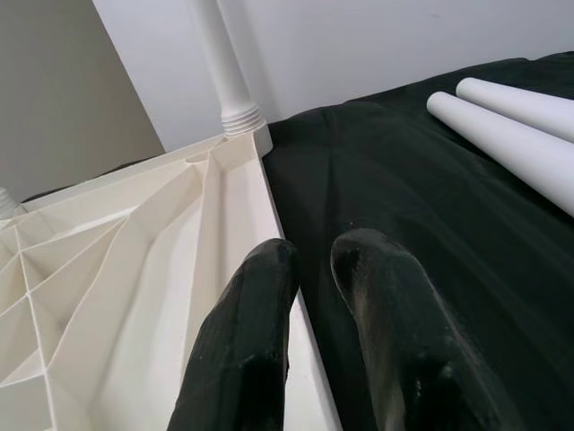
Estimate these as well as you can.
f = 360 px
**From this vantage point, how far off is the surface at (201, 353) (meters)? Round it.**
0.06 meters.

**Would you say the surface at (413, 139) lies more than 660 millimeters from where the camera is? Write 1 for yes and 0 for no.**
0

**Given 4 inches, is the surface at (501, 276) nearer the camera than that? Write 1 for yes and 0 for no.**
0

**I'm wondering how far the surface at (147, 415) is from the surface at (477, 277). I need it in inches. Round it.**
7 inches.

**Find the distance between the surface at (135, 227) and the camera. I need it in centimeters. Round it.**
32 centimeters.

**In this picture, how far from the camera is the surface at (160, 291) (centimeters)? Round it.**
26 centimeters.

